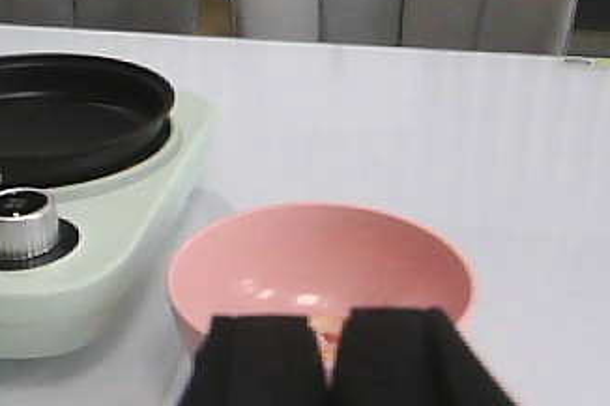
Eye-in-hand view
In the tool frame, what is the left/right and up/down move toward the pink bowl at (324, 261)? right: 0.3 cm; down: 14.3 cm
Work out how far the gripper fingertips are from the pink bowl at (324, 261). 32.7 cm
